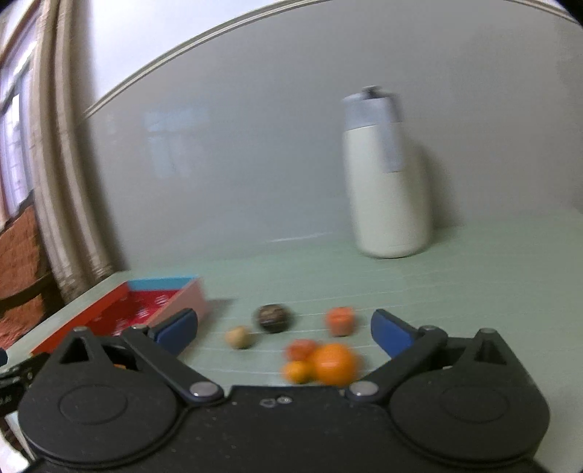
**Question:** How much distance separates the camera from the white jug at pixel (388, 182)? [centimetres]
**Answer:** 36.9 cm

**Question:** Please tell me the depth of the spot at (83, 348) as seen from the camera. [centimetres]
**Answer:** 7.2 cm

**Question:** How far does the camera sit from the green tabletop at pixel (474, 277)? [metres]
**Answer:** 0.294 m

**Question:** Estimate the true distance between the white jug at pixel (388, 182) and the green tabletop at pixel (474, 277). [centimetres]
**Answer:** 18.3 cm

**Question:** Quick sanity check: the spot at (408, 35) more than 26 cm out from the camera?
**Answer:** yes

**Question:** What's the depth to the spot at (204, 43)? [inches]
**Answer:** 19.2 in

